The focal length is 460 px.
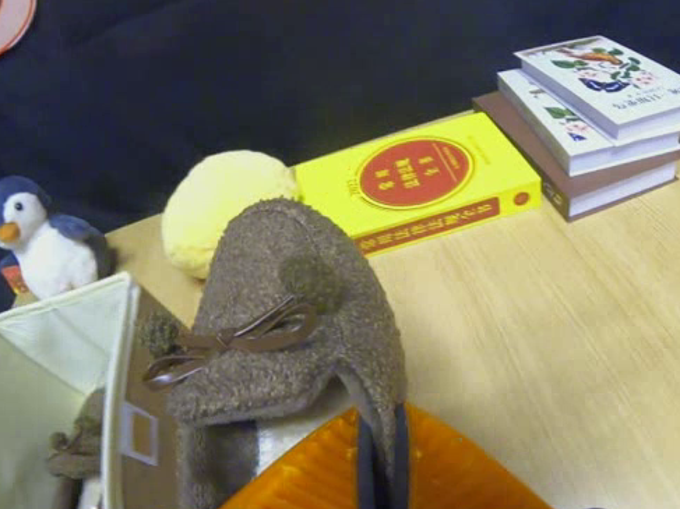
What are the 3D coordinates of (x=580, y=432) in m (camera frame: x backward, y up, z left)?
(-0.276, -0.153, -0.168)

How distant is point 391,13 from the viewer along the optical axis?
573mm

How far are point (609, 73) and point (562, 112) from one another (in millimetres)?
103

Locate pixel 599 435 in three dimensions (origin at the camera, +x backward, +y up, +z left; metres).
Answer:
(-0.268, -0.155, -0.181)

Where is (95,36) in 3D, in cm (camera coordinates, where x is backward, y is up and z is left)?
(-55.3, 36.6, 38.6)

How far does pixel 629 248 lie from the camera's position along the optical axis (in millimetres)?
381

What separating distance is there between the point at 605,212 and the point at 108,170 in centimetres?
77.9

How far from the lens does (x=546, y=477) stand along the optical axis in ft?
0.859

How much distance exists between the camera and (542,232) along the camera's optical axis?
1.436ft

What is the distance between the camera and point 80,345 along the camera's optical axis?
1.180 feet

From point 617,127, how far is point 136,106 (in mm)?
680

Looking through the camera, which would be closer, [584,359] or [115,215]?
[584,359]

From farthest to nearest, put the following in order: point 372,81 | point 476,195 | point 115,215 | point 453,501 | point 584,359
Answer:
1. point 115,215
2. point 372,81
3. point 476,195
4. point 584,359
5. point 453,501

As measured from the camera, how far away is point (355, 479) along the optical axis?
10.0 centimetres

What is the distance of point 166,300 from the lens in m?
0.541

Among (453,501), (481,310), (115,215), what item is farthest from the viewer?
(115,215)

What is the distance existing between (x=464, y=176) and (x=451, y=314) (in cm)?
18.4

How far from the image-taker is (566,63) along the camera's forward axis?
19.86 inches

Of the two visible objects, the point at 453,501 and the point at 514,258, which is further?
the point at 514,258

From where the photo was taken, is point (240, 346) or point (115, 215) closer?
point (240, 346)

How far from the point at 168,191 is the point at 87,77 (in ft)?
0.915

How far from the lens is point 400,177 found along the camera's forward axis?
0.516 m

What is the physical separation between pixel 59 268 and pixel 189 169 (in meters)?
0.314
